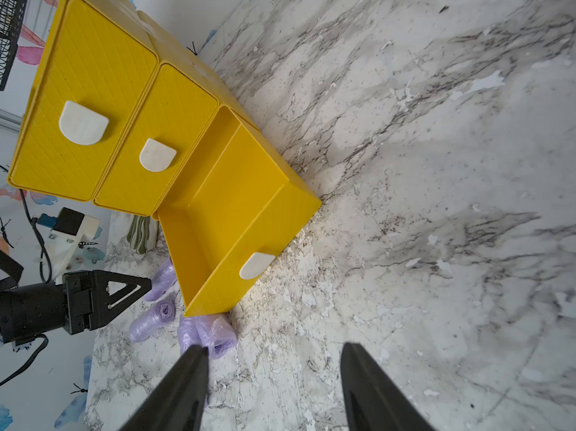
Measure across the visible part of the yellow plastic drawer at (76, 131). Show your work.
True size ~ 18.0 cm
Edges: (57, 195), (111, 22)
Size in the image = sqrt((111 - 57)**2 + (195 - 22)**2) = 181 px
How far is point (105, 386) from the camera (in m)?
0.514
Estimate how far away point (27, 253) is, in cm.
61.7
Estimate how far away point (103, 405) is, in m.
0.504
